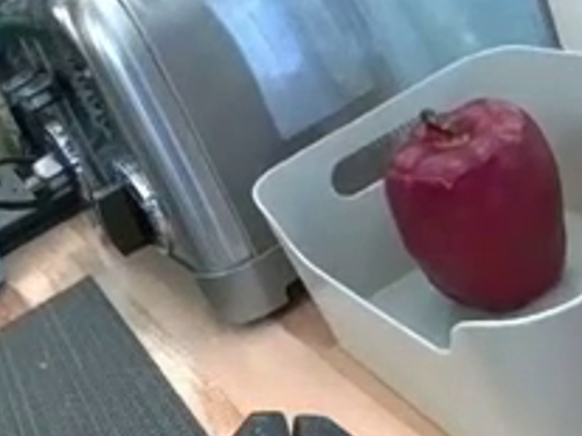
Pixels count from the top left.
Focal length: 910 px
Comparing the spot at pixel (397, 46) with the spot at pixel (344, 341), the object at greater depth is the spot at pixel (397, 46).
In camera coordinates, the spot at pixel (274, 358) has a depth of 42cm.
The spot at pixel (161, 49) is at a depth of 41cm.
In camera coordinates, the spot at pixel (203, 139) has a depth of 43cm.
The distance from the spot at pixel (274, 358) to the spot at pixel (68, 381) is 13cm.
